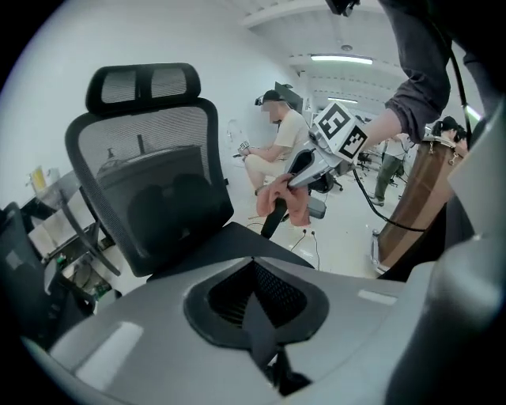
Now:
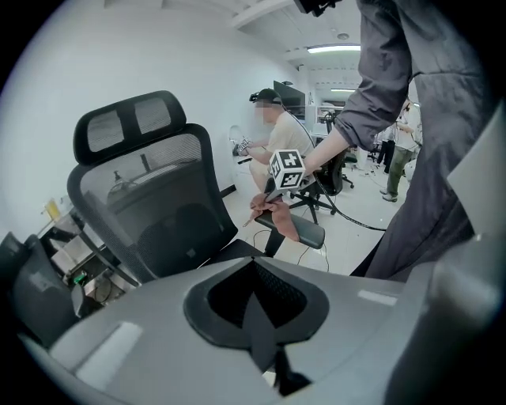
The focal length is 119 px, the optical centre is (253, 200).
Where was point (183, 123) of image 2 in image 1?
[196, 95]
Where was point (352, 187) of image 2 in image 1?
[341, 189]
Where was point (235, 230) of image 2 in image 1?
[231, 212]
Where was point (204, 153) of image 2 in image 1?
[210, 128]
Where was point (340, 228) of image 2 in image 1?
[329, 224]
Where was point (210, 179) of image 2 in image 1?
[213, 154]
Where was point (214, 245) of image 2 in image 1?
[210, 224]
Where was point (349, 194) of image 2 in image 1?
[338, 196]
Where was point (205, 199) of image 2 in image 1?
[206, 173]
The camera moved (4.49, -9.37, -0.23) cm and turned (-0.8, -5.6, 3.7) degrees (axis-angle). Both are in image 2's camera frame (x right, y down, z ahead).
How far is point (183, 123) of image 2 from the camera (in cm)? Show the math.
Match in image 1: (196, 95)
Lens distortion: too large to triangulate
Estimated depth ≈ 32.3 cm
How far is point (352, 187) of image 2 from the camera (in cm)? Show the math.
Match in image 1: (341, 189)
Lens distortion: too large to triangulate
Estimated depth ≈ 170.1 cm
